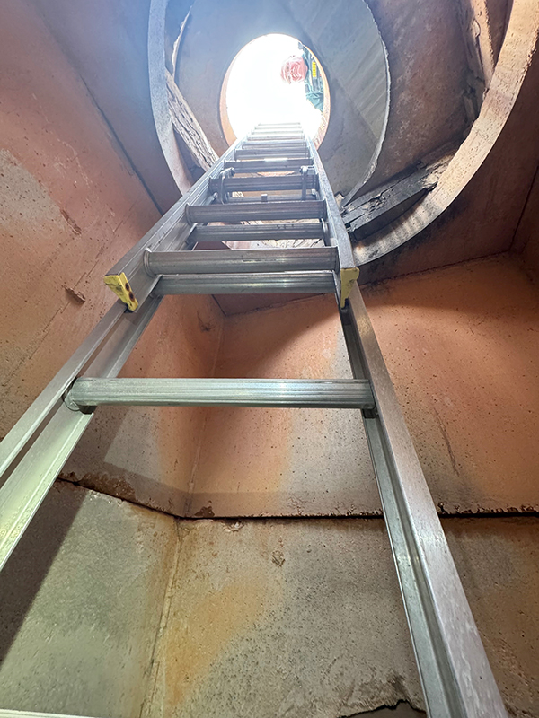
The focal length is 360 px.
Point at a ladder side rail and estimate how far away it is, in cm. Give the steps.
Position in the image: (166, 232)
Endpoints: (121, 298), (240, 140)
Apparent span = √((240 − 121)² + (298 − 140)²) = 198 px
True span ≈ 45.0 cm
Depth = focal length × true span ÷ apparent span = 360 × 45.0 ÷ 198 = 81.8 cm
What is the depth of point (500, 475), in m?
0.897
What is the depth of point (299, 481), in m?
1.021
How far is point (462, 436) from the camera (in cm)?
98.3
